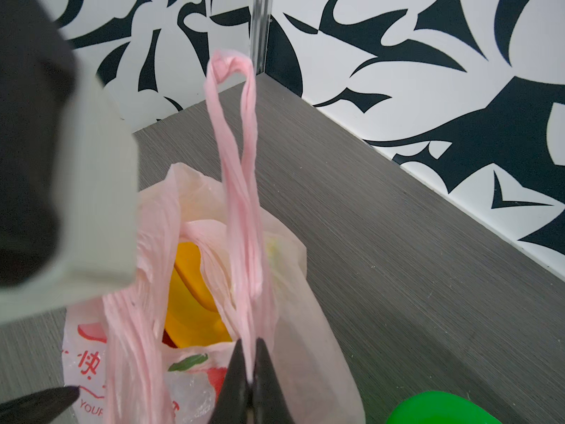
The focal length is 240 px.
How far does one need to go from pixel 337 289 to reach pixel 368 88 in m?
0.388

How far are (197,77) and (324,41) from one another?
0.299 meters

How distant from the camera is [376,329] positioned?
329mm

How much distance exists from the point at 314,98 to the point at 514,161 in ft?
1.257

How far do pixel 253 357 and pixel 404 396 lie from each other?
1.030 ft

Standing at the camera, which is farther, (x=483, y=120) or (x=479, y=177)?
(x=479, y=177)

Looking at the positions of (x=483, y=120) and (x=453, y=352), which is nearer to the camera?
(x=453, y=352)

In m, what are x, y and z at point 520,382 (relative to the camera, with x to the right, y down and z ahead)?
(0.287, 0.195, 0.331)

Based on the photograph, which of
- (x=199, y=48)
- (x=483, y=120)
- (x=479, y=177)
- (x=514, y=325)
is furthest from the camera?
(x=199, y=48)

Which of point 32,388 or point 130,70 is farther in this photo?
point 130,70

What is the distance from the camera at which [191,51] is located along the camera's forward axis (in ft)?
1.664

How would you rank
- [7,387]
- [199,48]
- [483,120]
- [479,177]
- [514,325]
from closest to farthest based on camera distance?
[7,387] < [514,325] < [483,120] < [479,177] < [199,48]

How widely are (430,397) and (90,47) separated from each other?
2.057 feet

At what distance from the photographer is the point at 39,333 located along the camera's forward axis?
0.806ft

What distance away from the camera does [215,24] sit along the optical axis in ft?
1.686

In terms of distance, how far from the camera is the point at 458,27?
39.0 cm

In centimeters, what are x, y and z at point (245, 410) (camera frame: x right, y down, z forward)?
(-1.0, 4.9, 6.1)

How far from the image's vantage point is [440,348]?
33.3 centimetres

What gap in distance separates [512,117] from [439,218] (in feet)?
0.543

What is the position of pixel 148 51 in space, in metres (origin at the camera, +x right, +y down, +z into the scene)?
(-0.267, -0.298, 0.439)

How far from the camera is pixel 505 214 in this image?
1.534ft

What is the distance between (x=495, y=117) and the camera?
0.415 metres

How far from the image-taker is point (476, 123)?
433mm
